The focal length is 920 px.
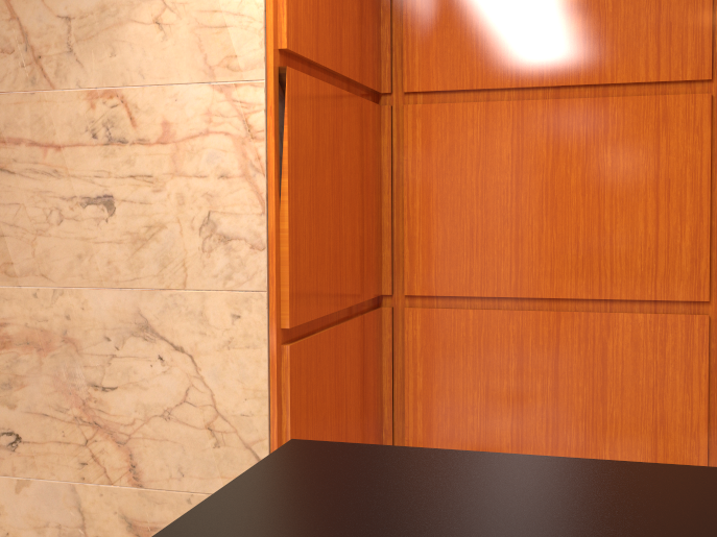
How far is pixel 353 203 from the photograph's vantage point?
3279 millimetres

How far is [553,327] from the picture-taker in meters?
3.52

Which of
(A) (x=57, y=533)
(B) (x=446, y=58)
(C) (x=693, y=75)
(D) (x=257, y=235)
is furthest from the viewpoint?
(B) (x=446, y=58)

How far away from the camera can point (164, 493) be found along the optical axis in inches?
109

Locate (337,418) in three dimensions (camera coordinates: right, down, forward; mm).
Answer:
(-70, 506, 3129)

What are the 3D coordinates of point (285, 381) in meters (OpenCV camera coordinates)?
(-0.21, 0.33, 2.68)

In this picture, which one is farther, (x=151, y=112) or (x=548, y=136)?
(x=548, y=136)

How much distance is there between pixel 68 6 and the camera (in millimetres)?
2742

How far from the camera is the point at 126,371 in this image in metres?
2.77

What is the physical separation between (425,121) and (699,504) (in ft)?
9.26

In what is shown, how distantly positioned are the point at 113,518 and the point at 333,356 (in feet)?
2.78

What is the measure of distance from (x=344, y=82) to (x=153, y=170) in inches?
34.0

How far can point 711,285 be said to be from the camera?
337 centimetres

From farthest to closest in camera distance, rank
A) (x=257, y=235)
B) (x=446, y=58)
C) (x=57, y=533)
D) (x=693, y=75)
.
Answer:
(x=446, y=58), (x=693, y=75), (x=57, y=533), (x=257, y=235)

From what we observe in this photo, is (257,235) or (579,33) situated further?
(579,33)

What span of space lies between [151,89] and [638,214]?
1.81 meters

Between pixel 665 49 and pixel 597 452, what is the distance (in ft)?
4.96

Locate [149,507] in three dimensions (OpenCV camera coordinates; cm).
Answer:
(-62, 71, 277)

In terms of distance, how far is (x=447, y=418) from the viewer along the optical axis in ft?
12.0

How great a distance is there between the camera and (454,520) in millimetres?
849

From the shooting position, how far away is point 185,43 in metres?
2.65

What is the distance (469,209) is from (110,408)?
156cm

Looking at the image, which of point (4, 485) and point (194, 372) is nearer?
point (194, 372)
